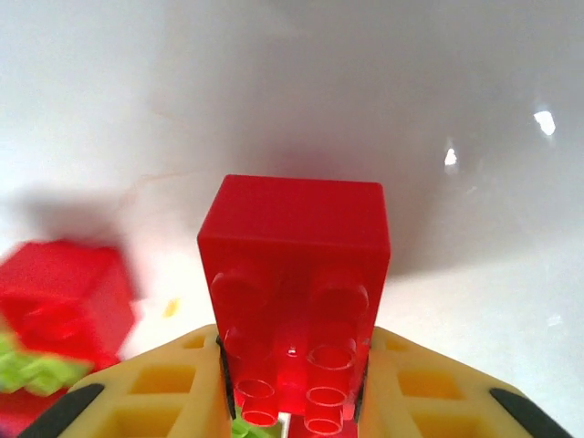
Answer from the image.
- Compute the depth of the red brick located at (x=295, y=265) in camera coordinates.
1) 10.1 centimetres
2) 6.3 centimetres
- 2) 6.3 centimetres
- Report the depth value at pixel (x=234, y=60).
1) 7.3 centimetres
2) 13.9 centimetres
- 1) 7.3 centimetres
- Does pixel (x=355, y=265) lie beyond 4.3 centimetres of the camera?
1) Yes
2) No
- 1) Yes
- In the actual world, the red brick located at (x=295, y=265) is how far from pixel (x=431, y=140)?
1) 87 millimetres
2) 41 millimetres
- 2) 41 millimetres
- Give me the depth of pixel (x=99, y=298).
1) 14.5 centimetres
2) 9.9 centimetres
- 2) 9.9 centimetres
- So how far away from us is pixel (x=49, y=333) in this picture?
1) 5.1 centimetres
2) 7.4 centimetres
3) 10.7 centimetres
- 3) 10.7 centimetres
